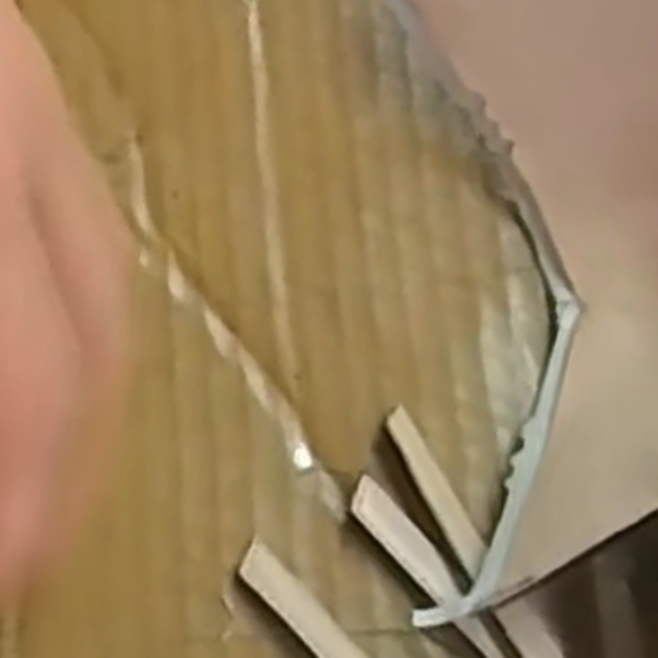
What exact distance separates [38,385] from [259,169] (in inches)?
5.07

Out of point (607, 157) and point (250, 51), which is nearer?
point (607, 157)

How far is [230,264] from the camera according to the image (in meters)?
0.294

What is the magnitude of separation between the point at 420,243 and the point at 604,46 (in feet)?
0.202

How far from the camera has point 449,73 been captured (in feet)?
0.950

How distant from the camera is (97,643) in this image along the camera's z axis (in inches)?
10.31

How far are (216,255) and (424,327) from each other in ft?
0.169

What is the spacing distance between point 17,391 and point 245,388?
4.17 inches

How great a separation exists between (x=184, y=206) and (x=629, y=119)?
0.343 feet

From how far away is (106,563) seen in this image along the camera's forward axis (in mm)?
268

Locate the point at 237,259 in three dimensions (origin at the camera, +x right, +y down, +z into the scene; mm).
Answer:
(-21, -16, 294)

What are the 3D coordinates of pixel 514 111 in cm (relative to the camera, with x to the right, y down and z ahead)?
(4.2, -5.0, 28.4)

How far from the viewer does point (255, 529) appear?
0.272m

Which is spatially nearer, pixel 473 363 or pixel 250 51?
pixel 473 363

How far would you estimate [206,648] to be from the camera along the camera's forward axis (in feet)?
0.861

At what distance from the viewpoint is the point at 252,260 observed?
294 mm

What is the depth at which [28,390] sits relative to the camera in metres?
0.184

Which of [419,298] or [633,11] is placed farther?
[419,298]

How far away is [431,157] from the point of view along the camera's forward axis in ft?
0.990

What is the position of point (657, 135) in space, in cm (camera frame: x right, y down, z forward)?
(7.1, -4.2, 26.7)

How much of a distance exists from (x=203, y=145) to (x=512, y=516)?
4.60 inches
